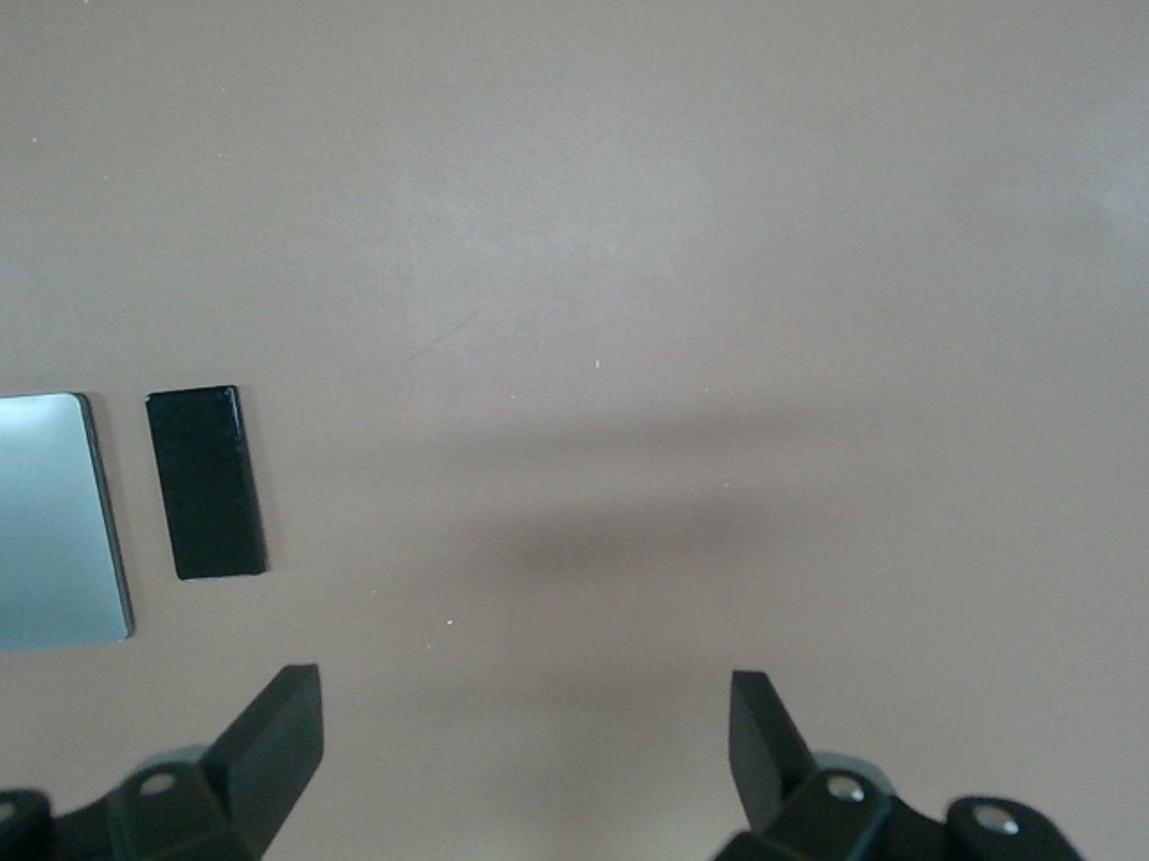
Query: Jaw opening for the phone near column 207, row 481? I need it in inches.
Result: 3.0 in
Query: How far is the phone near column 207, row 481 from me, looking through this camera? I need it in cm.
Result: 56.1 cm
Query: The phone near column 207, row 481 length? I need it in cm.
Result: 15.5 cm
